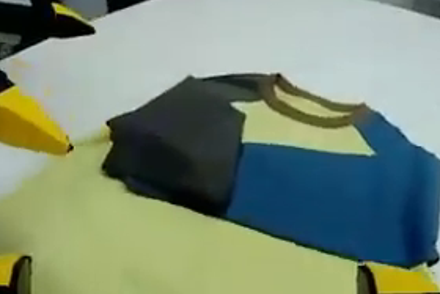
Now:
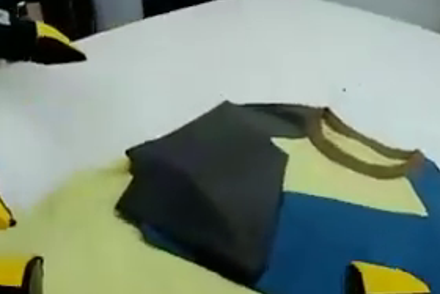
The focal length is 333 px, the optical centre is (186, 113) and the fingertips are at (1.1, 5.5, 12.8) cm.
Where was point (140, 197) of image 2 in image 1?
[121, 157]
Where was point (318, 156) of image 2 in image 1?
[273, 114]
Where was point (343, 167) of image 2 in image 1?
[295, 121]
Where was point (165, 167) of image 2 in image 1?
[141, 132]
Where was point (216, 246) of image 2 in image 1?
[188, 189]
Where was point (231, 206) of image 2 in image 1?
[199, 158]
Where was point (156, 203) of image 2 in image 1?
[135, 161]
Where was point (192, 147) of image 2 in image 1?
[162, 115]
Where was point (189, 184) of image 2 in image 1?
[162, 144]
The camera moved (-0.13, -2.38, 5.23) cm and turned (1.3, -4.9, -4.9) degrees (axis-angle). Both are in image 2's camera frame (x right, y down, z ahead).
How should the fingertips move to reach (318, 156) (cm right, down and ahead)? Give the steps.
Match in image 1: (273, 114)
Lens distortion: too large to triangulate
Depth ≈ 31.2 cm
Right of the camera ≈ 13.1 cm
Down from the camera ≈ 4.3 cm
From the fingertips = (right, down, depth) − fingertips = (13.1, 4.3, 31.2) − (1.1, 5.5, 12.8) = (12.0, -1.2, 18.4) cm
Between the fingers? no
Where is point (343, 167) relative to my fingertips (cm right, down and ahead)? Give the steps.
Match in image 1: (295, 121)
Lens distortion: too large to triangulate
Depth ≈ 29.4 cm
Right of the camera ≈ 15.1 cm
Down from the camera ≈ 5.3 cm
From the fingertips = (right, down, depth) − fingertips = (15.1, 5.3, 29.4) − (1.1, 5.5, 12.8) = (14.0, -0.2, 16.6) cm
Between the fingers? no
